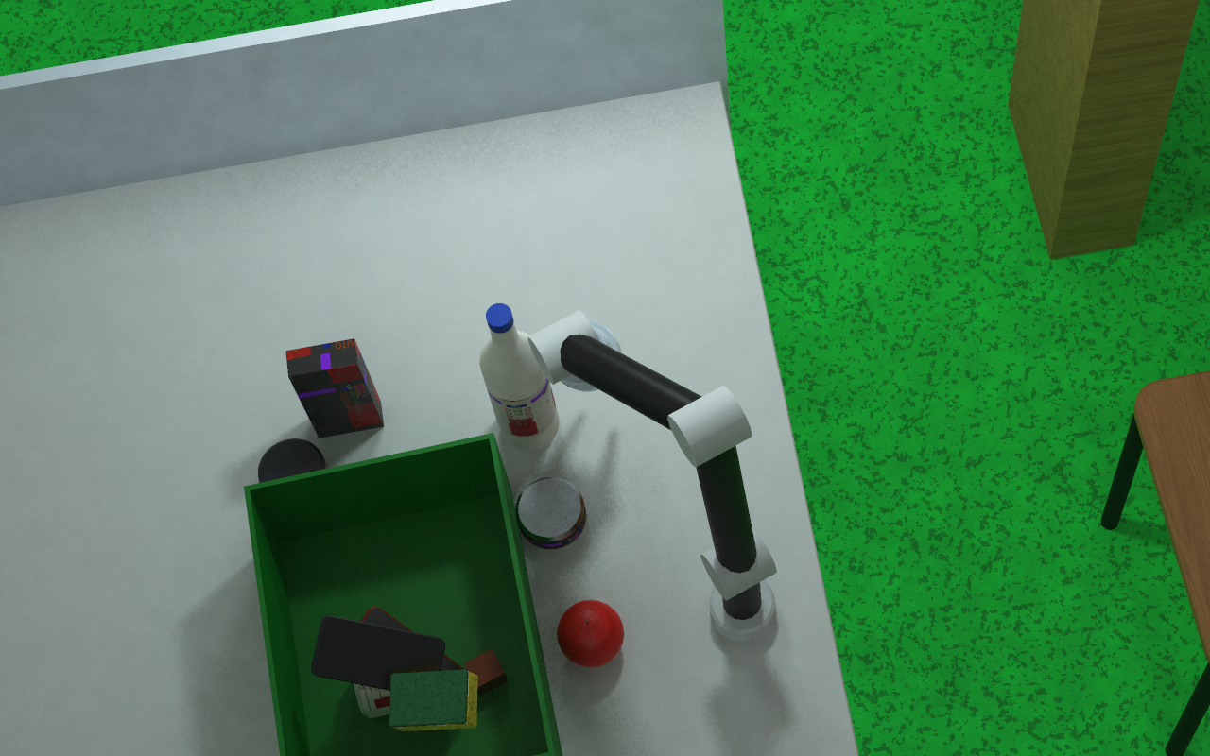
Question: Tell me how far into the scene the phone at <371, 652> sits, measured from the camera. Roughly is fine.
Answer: around 2.5 m

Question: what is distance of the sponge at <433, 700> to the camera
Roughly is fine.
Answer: around 2.5 m

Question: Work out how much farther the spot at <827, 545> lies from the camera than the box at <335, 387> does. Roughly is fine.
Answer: around 0.9 m

